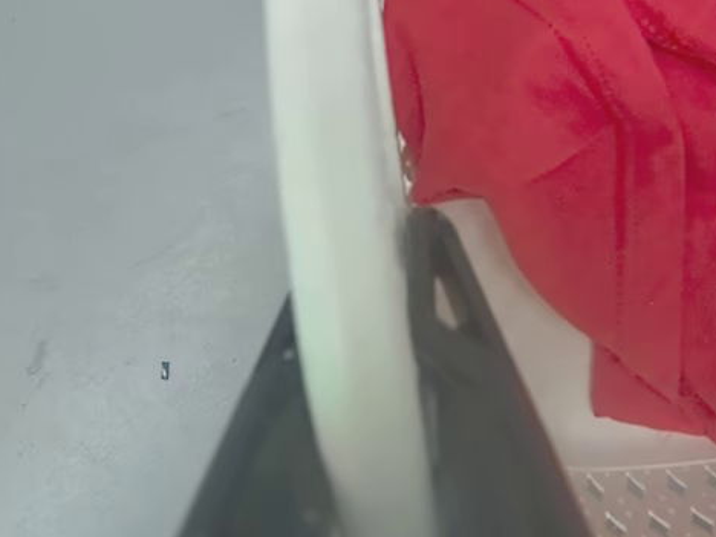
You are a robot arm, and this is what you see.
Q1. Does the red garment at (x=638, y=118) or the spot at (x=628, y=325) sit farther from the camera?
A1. spot at (x=628, y=325)

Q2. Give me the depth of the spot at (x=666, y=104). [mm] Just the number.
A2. 195

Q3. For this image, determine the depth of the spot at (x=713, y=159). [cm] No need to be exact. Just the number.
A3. 21

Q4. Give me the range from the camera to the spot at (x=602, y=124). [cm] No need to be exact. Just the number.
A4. 20

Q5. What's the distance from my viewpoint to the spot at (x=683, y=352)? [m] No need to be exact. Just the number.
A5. 0.24

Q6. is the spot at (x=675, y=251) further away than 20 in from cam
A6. no

